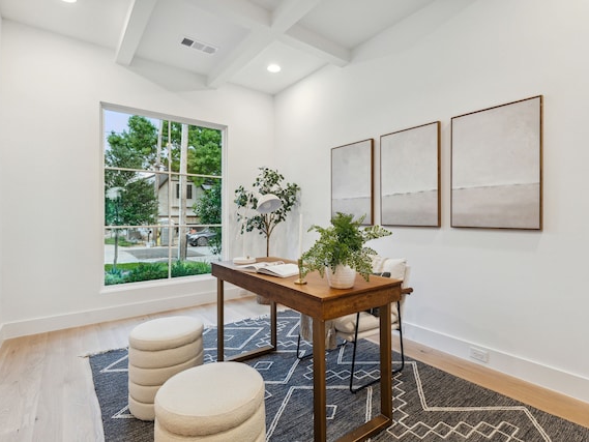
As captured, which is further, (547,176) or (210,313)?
(210,313)

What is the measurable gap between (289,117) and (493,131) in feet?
9.55

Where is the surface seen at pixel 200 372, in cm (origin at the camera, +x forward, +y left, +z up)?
(155, 46, -74)

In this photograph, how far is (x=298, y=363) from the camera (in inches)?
100

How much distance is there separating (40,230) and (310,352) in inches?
118

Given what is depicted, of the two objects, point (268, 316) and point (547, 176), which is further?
point (268, 316)

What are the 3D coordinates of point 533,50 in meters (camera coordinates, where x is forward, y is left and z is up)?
(2.25, -1.72, 1.22)

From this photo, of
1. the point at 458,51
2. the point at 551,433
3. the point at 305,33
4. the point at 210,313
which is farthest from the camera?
the point at 210,313

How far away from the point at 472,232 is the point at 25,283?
4.27m

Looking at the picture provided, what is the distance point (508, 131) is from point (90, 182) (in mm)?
4084

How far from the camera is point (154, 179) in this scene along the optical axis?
410cm

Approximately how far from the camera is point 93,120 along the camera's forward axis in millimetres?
3607

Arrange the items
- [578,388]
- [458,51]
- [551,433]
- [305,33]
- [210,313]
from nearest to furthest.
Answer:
[551,433], [578,388], [458,51], [305,33], [210,313]

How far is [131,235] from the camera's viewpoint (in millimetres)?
3938

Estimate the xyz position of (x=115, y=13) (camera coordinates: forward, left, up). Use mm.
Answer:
(3090, 1720, 1991)

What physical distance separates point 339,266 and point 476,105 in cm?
193

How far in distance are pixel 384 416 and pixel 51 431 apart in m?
1.87

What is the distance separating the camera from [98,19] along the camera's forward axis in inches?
125

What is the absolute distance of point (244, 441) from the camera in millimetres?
1300

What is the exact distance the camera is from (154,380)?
186 centimetres

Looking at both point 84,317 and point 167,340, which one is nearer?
point 167,340

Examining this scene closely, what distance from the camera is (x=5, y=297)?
10.3 feet

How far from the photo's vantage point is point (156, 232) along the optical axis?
4112 millimetres
